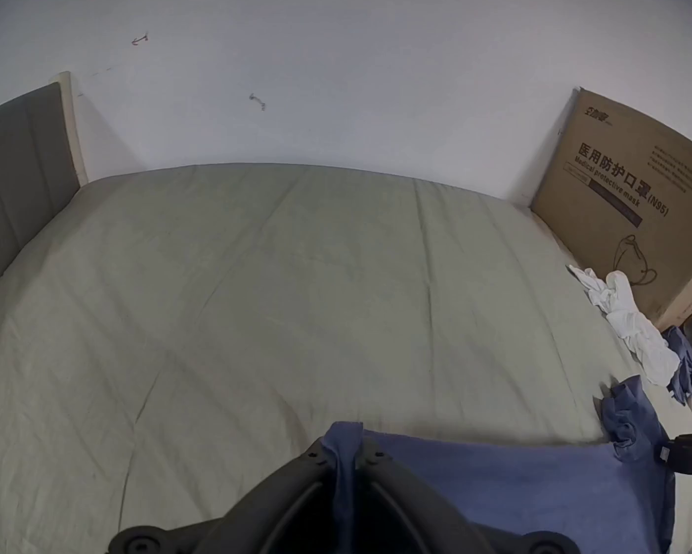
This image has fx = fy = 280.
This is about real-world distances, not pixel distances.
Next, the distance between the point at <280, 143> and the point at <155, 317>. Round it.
approx. 59 cm
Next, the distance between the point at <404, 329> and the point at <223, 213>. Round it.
approx. 37 cm
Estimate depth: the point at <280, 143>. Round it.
approx. 71 cm
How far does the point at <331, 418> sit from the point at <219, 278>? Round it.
approx. 23 cm
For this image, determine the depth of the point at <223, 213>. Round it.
approx. 47 cm
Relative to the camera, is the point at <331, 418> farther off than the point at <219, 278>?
nope
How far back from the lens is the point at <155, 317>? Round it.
approx. 28 cm
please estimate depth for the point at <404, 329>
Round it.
approx. 32 cm
